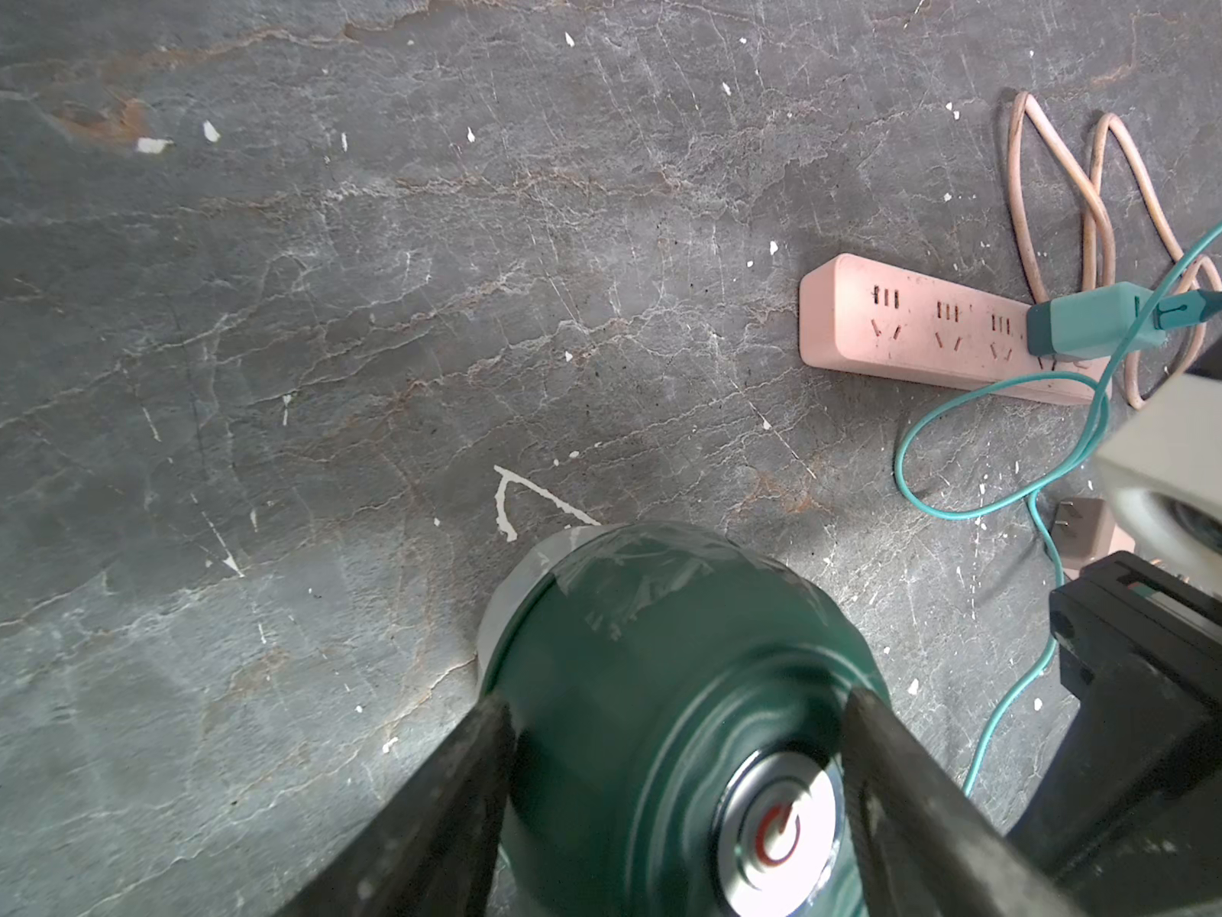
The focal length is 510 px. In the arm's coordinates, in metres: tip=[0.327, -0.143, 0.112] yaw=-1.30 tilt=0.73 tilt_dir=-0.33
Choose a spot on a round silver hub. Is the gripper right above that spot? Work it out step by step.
Round silver hub: at (780, 807)
Going straight down, the gripper lands at: (674, 728)
Error right in the image: about 0.013 m
Error up in the image: about -0.009 m
Image right, in the arm's axes = (cos(yaw), sin(yaw)) = (cos(-1.30), sin(-1.30)) = (0.267, -0.964)
Image up, in the arm's axes = (-sin(yaw), cos(yaw)) = (0.964, 0.267)
Move = error right * image right + error up * image up = 0.013 * (0.267, -0.964) + (-0.009) * (0.964, 0.267) = (-0.005, -0.015) m
Target = tip + move = (0.327, -0.143) + (-0.005, -0.015) = (0.322, -0.158) m
Distance to move = sqrt((-0.005)^2 + (-0.015)^2) = 0.016 m
Lined up (within 0.02 m)? 0.016 < 0.02, so yes
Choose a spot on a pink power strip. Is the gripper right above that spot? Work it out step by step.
Pink power strip: at (892, 322)
Going straight down, the gripper lands at: (674, 728)
Error right in the image: about 0.146 m
Error up in the image: about 0.114 m
Image right, in the arm's axes = (cos(yaw), sin(yaw)) = (cos(-1.30), sin(-1.30)) = (0.267, -0.964)
Image up, in the arm's axes = (-sin(yaw), cos(yaw)) = (0.964, 0.267)
Move = error right * image right + error up * image up = 0.146 * (0.267, -0.964) + 0.114 * (0.964, 0.267) = (0.149, -0.110) m
Target = tip + move = (0.327, -0.143) + (0.149, -0.110) = (0.476, -0.253) m
Distance to move = sqrt(0.149^2 + (-0.110)^2) = 0.185 m
Lined up (within 0.02 m)? 0.185 >= 0.02, so no
